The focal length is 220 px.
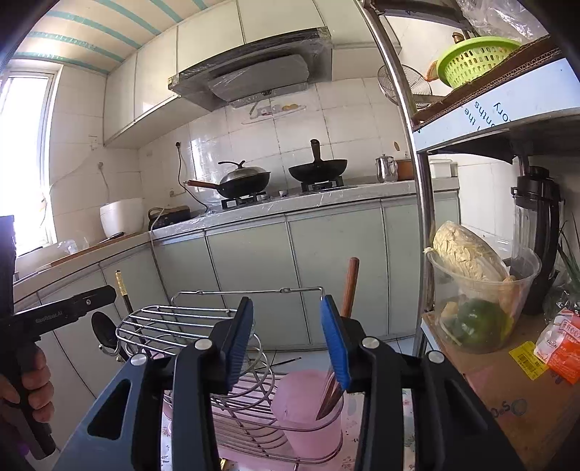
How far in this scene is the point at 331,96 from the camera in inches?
47.81

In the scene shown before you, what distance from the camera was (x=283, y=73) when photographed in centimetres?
103.5

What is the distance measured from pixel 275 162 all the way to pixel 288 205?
2.125 feet

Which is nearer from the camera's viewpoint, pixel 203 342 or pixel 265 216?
pixel 203 342

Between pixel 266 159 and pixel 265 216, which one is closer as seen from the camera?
pixel 265 216

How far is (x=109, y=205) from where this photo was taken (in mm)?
1001

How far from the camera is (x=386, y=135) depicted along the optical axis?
1220 millimetres

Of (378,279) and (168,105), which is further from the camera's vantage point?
(168,105)

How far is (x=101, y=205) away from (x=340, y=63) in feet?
5.99

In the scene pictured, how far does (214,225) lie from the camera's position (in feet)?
3.16

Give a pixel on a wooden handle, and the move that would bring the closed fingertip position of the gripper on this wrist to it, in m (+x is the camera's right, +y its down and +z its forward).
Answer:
[350,286], offset (0.045, -0.007, 0.032)

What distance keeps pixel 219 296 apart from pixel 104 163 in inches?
53.88

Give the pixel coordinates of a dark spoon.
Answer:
[103,331]

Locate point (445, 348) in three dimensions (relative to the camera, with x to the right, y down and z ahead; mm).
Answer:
(282, 184, 299)

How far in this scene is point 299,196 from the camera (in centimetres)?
86.9

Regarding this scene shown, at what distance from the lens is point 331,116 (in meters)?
1.26

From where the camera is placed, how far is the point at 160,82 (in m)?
0.96

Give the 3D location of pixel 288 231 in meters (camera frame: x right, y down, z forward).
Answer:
(-0.004, -0.064, 0.923)

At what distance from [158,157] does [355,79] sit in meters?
1.61
